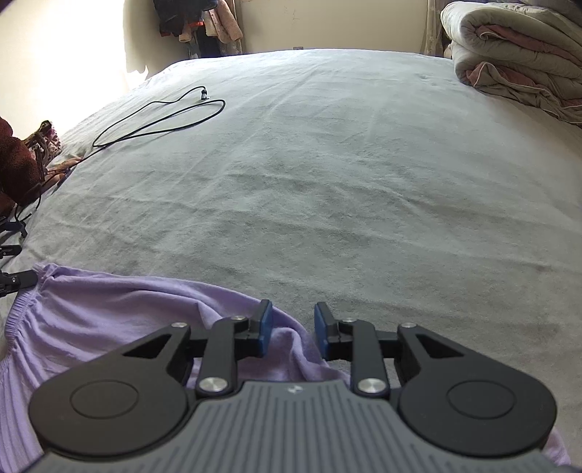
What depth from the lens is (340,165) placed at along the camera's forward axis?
0.28 metres

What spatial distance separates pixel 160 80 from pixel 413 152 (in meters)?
1.24

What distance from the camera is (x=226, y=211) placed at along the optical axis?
0.25 metres

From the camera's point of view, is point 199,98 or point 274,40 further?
point 274,40

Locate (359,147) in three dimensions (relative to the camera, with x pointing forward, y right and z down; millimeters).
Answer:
(309, 81, -115)

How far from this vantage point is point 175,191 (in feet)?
0.95

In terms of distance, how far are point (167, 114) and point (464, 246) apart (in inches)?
24.70

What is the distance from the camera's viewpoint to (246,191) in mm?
270

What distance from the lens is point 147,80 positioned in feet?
3.48

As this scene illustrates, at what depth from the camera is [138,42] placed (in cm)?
142.1

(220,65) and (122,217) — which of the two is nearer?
(122,217)

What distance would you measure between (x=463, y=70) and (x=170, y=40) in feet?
7.57

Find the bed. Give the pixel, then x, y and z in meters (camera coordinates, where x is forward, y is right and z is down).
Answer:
(327,182), at (0.265, 0.035, -0.060)

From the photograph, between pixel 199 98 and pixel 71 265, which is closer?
pixel 71 265

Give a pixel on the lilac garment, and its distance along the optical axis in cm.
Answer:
[109,327], 16.4 cm

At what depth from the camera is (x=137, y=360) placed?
0.06m

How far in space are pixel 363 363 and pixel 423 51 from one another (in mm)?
2243

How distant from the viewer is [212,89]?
63.4 centimetres

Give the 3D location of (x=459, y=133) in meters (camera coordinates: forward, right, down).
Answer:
(0.321, 0.247, -0.161)
